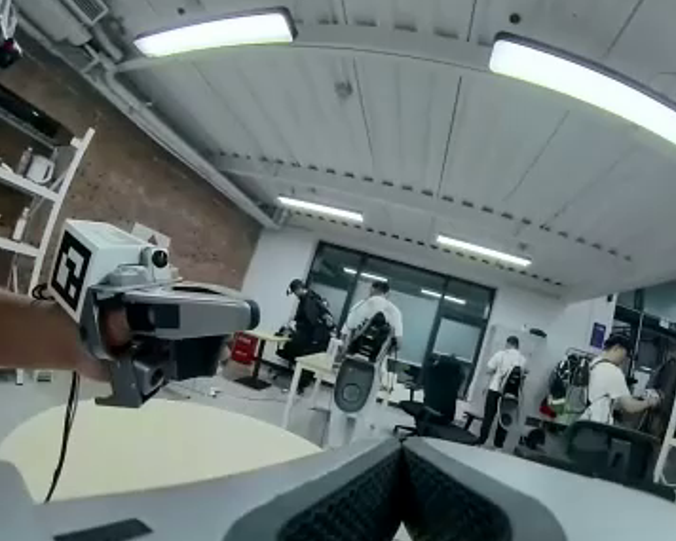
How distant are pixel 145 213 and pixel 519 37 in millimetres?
3837

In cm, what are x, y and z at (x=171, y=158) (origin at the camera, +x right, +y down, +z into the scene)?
(-210.6, -139.2, 340.8)

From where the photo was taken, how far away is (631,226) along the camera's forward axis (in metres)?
1.914

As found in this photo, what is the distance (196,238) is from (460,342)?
4.427 m

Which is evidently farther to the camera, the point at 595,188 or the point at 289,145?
the point at 289,145

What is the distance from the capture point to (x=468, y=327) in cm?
438.4

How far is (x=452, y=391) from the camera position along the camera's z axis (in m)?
2.643

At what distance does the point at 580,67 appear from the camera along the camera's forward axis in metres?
0.806

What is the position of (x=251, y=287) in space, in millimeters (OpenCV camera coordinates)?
(-1572, 297, 5272)

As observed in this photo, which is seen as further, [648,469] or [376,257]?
[376,257]

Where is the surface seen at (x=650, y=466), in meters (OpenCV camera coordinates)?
(0.873, 0.571, 0.408)

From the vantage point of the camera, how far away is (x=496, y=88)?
1.491 m

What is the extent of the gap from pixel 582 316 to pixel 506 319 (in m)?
1.468

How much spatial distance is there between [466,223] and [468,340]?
2.264m

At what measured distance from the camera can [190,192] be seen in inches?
151.83

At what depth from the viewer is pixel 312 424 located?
2985mm

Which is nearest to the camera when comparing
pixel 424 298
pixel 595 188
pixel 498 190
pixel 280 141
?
pixel 595 188

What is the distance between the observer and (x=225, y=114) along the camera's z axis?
3012 millimetres

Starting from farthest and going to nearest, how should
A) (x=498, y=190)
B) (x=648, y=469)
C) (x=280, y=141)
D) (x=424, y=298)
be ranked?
(x=424, y=298)
(x=280, y=141)
(x=498, y=190)
(x=648, y=469)

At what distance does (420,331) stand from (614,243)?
3161 mm

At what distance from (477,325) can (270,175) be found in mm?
3910

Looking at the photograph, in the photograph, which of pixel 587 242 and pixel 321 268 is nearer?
pixel 587 242

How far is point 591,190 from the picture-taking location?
183.8 centimetres
